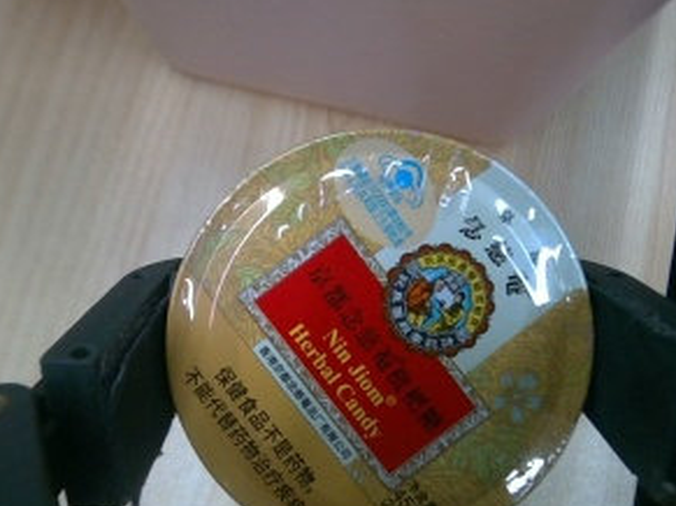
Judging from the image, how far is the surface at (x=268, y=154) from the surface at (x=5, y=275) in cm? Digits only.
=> 10.6
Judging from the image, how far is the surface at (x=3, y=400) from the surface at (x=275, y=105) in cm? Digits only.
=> 15.0
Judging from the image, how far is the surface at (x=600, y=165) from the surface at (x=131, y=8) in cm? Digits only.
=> 17.1
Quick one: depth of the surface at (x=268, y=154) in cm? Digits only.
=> 18.8
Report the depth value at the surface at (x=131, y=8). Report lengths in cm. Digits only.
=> 15.7
